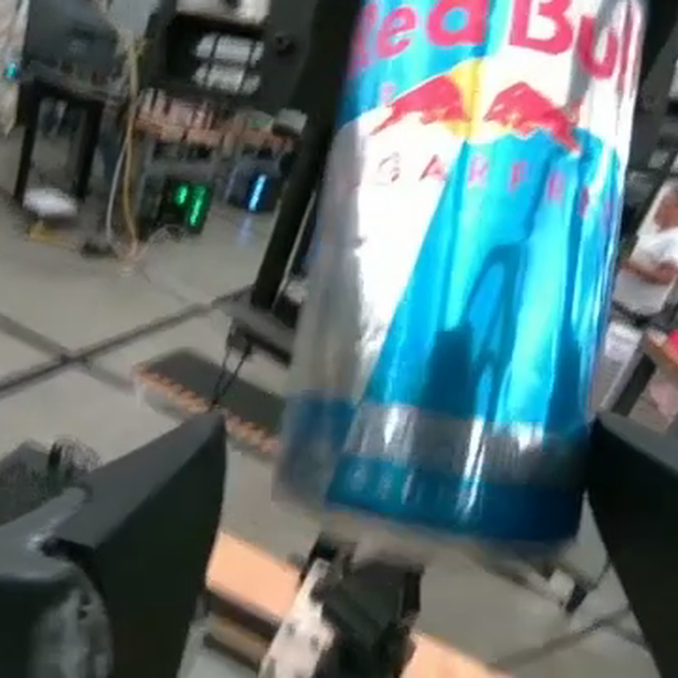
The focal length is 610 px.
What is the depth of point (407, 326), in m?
0.091
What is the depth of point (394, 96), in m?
0.096
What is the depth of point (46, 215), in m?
3.959
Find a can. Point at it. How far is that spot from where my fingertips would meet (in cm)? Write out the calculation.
Where the fingertips would meet: pixel (393, 451), depth ~ 11.0 cm
Can: pixel (454, 309), depth ~ 9.0 cm
Forward = object depth - fingertip depth = 9.0 - 11.0 = -2.0 cm
Right of the fingertips ~ 0.7 cm
Down from the fingertips ~ -2.4 cm
Total distance = sqrt(forward**2 + right**2 + down**2) = sqrt((-2.0)**2 + 0.7**2 + (-2.4)**2) = 3.2 cm
